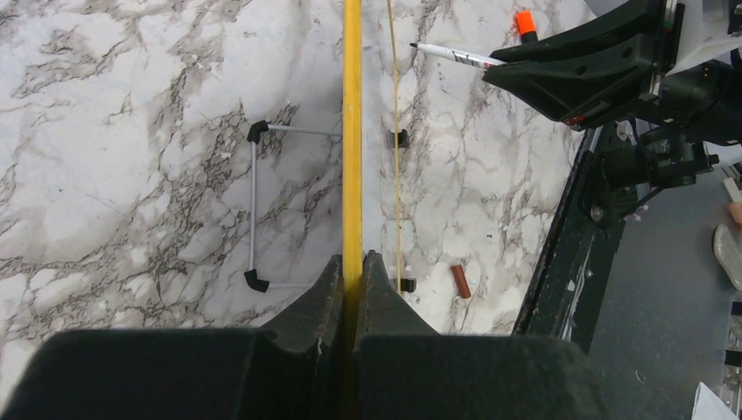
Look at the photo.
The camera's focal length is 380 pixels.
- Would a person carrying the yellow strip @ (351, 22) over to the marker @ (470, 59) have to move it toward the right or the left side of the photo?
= right
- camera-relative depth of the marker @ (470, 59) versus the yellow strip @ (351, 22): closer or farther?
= farther
